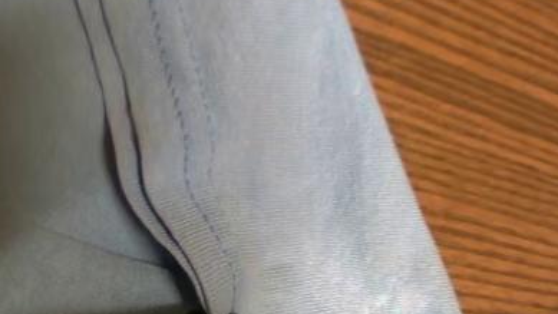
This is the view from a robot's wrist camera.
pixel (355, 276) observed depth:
12 centimeters
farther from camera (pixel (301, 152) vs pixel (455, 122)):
pixel (455, 122)
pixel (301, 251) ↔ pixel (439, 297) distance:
5 centimeters
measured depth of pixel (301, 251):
11 centimeters
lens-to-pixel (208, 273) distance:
10 centimeters
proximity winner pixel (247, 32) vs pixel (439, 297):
pixel (247, 32)
